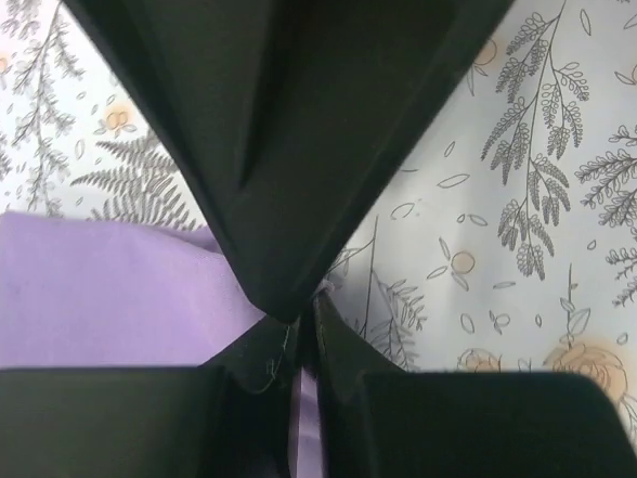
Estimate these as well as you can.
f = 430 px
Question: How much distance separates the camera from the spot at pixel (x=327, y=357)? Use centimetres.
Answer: Approx. 8.5 cm

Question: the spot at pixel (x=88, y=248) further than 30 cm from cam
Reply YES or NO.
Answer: NO

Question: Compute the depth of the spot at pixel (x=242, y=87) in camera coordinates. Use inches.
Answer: Approx. 2.5 in

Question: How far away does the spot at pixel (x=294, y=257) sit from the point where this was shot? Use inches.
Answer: Approx. 3.3 in

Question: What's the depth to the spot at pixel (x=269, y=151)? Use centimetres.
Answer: Approx. 7.1 cm

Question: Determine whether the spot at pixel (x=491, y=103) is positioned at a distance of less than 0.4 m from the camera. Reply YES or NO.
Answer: YES

